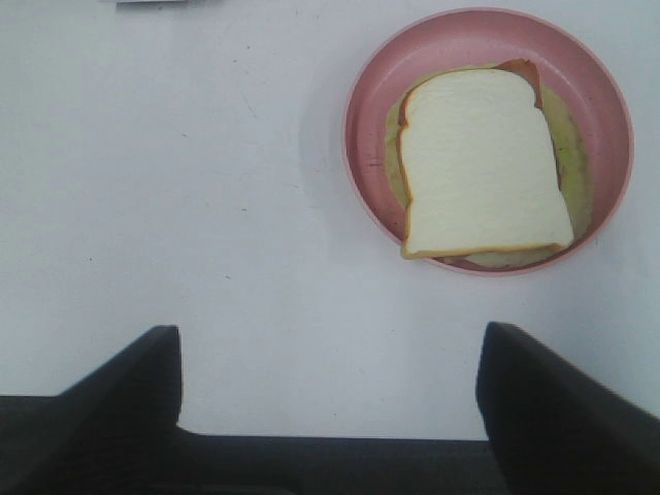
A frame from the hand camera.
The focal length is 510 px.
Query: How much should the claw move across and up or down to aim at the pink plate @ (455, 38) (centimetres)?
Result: The offset is 10.5 cm right and 6.6 cm up.
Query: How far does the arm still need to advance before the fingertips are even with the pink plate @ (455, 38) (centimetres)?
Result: 33.0 cm along the approach axis.
